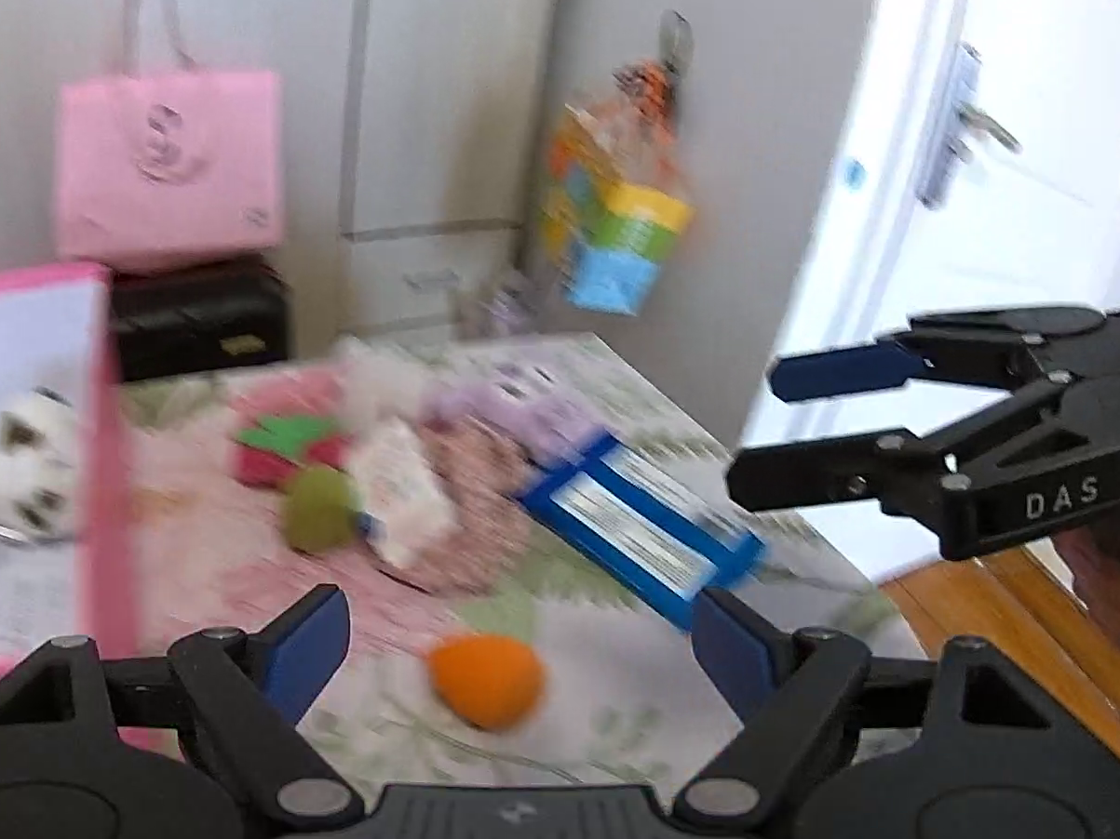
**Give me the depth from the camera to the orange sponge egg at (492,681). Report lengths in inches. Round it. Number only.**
11

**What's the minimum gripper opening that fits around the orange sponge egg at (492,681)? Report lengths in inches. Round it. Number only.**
2

